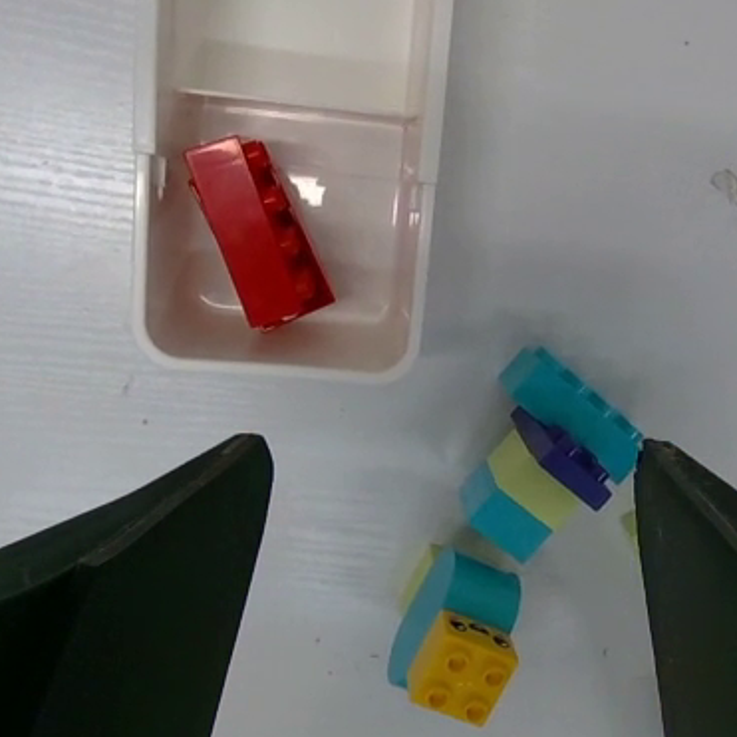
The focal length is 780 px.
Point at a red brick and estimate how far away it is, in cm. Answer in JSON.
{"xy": [257, 255], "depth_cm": 27.1}
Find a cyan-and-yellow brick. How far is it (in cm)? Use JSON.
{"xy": [455, 626], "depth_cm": 30.0}
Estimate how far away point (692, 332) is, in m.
0.36
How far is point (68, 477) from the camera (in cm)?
33.3
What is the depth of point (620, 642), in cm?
38.9
